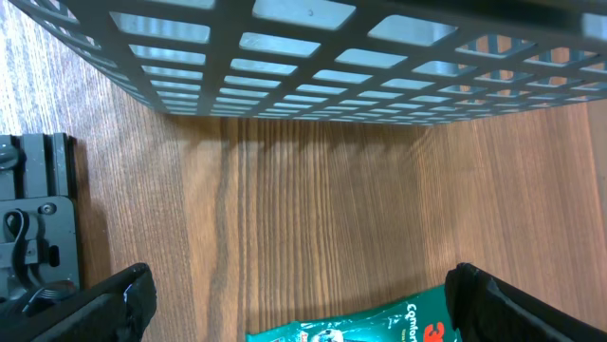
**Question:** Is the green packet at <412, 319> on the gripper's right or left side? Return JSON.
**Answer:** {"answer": "right"}

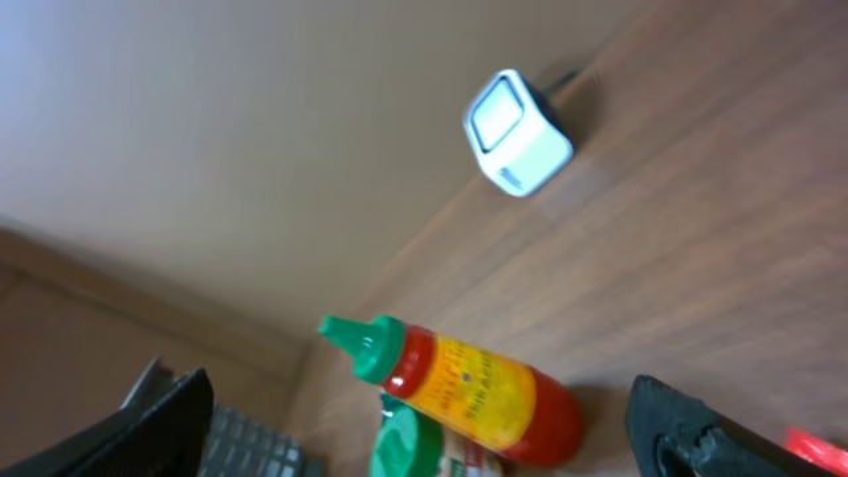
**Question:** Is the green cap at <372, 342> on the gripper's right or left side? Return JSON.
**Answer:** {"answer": "left"}

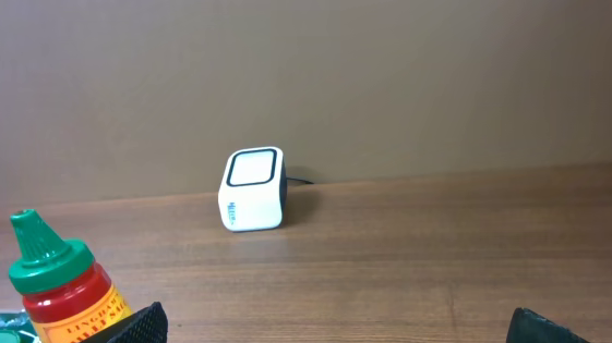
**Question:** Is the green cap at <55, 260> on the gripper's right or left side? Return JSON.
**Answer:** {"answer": "left"}

